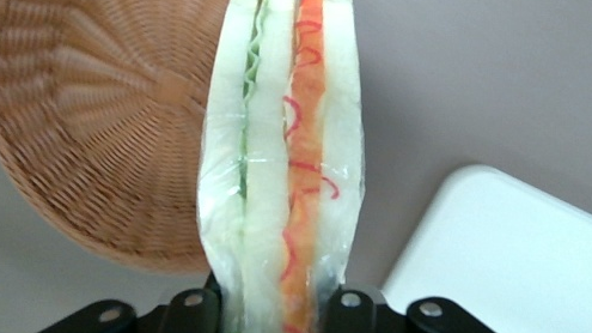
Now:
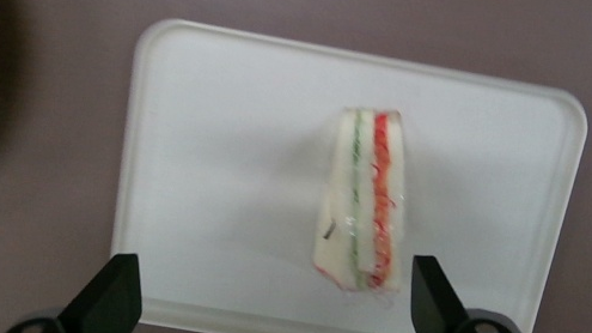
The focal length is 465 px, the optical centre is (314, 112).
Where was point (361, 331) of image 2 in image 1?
out of view
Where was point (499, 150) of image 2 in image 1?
out of view
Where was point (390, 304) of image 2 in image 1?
out of view
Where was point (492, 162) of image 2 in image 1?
out of view
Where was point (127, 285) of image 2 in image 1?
on the gripper
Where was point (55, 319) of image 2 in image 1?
on the gripper
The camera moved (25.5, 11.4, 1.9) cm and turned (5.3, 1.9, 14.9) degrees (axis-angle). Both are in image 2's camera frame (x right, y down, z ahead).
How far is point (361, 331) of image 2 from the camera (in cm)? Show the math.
Same point in image 1: out of view, so can't triangulate
Depth by eye: about 42.4 cm
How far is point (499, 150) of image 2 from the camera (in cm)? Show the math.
Same point in image 1: out of view, so can't triangulate
Depth by eye: about 40.0 cm
